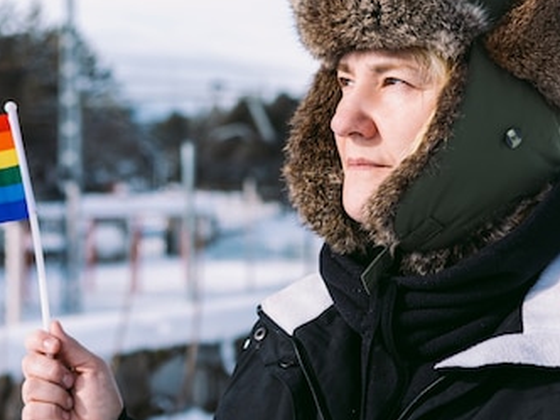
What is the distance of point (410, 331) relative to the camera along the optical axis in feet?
4.87

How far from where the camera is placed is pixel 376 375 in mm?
1522

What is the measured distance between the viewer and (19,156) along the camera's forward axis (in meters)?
1.92

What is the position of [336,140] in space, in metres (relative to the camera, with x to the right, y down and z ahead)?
(0.10, -0.12, 1.72)

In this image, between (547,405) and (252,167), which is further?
(252,167)

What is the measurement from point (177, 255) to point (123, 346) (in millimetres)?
12643

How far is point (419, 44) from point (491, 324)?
415mm

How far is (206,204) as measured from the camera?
2440 cm

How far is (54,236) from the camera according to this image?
65.0 ft

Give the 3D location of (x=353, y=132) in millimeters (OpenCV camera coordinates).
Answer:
(110, -116, 1539)

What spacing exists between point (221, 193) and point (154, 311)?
81.1 ft

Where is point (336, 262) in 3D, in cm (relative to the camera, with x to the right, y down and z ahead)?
(9, 8, 164)

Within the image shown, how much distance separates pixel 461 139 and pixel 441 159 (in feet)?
0.13

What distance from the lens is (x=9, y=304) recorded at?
25.9 feet

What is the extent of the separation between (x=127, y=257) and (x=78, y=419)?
1871cm

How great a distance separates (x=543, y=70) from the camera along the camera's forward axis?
4.80ft

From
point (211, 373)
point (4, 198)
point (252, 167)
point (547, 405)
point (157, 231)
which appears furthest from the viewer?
point (252, 167)

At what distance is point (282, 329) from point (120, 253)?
1892cm

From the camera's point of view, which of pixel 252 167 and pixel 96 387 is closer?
pixel 96 387

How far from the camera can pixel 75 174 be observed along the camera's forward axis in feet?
38.5

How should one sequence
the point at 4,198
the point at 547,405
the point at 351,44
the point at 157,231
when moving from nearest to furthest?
the point at 547,405 < the point at 351,44 < the point at 4,198 < the point at 157,231

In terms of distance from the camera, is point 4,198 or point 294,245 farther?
point 294,245

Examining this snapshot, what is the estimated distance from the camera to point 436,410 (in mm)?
1405
